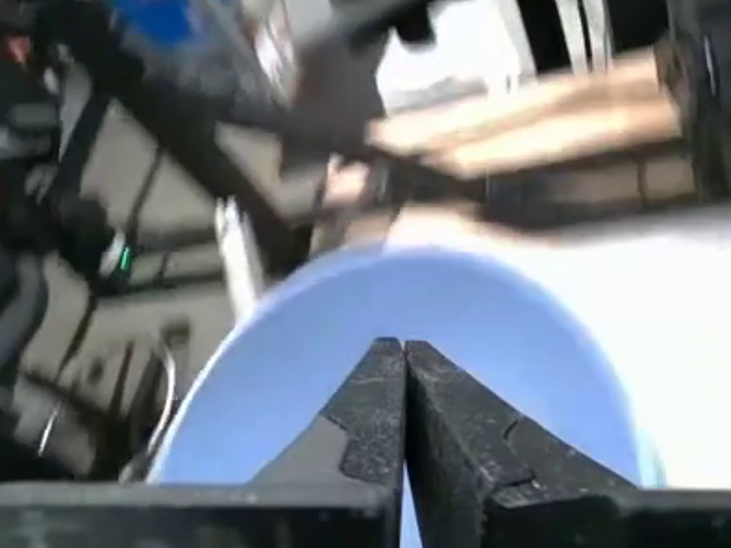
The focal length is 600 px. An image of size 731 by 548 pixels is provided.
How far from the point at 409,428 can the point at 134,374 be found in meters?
1.666

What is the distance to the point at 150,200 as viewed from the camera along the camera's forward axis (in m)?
2.120

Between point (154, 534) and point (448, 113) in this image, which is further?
point (448, 113)

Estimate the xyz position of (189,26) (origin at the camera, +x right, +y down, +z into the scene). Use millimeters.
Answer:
(-597, -838, 1984)

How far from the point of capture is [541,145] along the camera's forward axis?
1.578 feet

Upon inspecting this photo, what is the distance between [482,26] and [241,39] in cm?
90.3

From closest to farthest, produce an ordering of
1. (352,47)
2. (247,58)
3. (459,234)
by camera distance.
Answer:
(459,234), (352,47), (247,58)

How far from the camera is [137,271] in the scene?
625 millimetres

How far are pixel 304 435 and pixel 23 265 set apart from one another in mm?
1166

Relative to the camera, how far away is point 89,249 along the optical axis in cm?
58.6

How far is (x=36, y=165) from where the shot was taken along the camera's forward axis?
52.5 centimetres

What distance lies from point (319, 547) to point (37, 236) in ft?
1.989

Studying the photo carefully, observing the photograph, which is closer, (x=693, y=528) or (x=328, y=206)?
(x=693, y=528)

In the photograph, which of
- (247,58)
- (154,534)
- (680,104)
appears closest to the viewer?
(154,534)

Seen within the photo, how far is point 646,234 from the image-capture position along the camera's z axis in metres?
0.425

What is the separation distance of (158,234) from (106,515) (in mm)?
642

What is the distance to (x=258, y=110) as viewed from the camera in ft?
1.326

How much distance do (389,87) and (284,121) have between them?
1.177 metres

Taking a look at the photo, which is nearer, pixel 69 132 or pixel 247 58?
pixel 69 132

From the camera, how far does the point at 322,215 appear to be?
51.3 centimetres

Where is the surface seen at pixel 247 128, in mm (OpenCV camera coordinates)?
(-82, -101, 409)

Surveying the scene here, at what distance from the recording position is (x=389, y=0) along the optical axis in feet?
2.113

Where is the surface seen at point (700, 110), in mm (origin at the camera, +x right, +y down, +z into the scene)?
(200, -98, 360)
